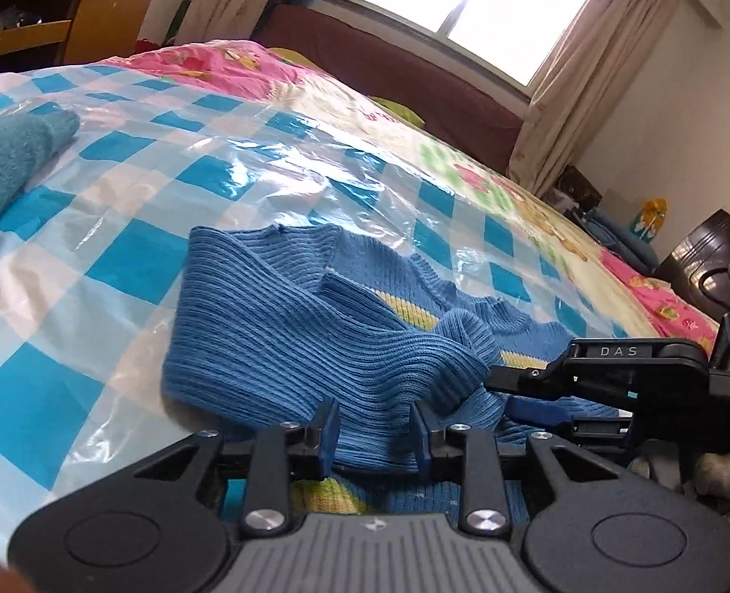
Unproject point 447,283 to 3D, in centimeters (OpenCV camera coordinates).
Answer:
(7.4, -1.2, 33.4)

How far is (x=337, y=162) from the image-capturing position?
435 millimetres

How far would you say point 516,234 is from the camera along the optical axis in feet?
1.836

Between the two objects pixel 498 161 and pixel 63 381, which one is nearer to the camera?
pixel 63 381

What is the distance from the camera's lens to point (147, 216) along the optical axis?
0.218m

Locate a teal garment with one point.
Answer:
(7, 167)

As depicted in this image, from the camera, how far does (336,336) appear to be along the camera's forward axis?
0.585ft

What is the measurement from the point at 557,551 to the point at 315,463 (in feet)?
0.226

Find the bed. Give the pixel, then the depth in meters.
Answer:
(118, 283), 0.177 meters

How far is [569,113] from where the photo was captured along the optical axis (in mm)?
1749

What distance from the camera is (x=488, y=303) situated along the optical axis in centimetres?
36.3

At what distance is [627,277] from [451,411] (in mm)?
1221

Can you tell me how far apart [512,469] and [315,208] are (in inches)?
11.06

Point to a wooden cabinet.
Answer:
(43,24)

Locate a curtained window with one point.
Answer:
(472, 14)

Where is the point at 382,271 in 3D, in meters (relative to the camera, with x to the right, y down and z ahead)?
(0.014, -0.019, 0.295)

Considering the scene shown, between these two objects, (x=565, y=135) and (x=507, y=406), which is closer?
(x=507, y=406)

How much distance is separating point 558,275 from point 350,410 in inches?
20.21

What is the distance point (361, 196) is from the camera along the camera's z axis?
0.391 metres

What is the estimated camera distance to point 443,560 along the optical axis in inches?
1.88

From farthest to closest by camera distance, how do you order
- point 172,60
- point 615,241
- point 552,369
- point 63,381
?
point 615,241 > point 172,60 > point 552,369 > point 63,381
